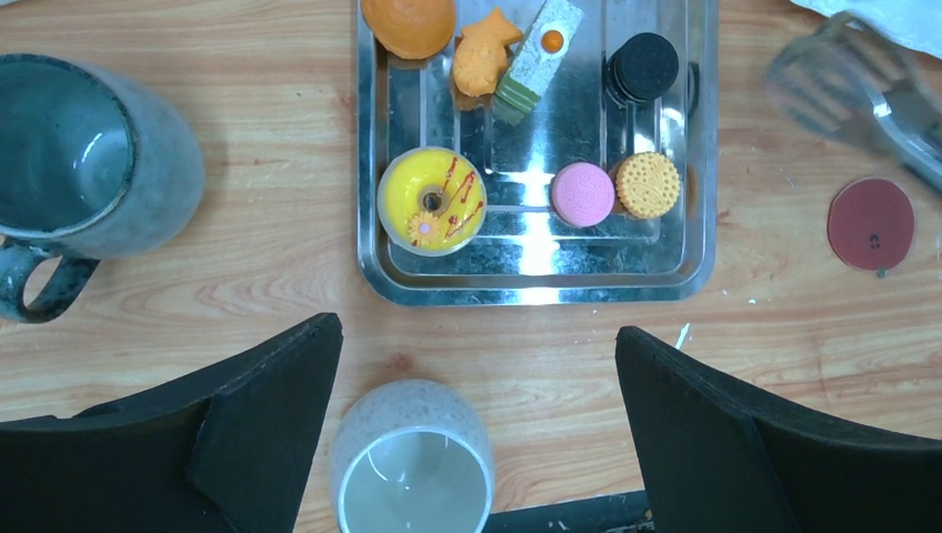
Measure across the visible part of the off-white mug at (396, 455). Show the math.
Real size ~ 8.6 cm
Endpoints: (330, 455), (492, 455)
Apparent size = 492 - 330 = 162 px
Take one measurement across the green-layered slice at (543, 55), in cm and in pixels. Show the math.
Real size ~ 2.7 cm
Endpoints: (521, 44), (559, 64)
Apparent size = sqrt((559 - 521)**2 + (64 - 44)**2) = 43 px
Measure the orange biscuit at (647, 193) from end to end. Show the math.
Real size ~ 4.8 cm
Endpoints: (644, 152), (650, 219)
Apparent size = sqrt((650 - 644)**2 + (219 - 152)**2) = 67 px
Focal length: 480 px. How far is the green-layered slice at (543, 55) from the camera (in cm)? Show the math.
Depth = focal length * real size / apparent size = 480 * 2.7 / 43 = 30.1 cm
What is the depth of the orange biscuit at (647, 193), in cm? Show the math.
Depth = focal length * real size / apparent size = 480 * 4.8 / 67 = 34.4 cm
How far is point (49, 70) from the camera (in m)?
0.220
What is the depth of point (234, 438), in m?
0.087
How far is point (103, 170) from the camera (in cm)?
28.2
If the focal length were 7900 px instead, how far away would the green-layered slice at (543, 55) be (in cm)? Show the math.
Depth = focal length * real size / apparent size = 7900 * 2.7 / 43 = 496.0 cm
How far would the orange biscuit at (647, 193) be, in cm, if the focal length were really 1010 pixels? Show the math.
Depth = focal length * real size / apparent size = 1010 * 4.8 / 67 = 72.4 cm
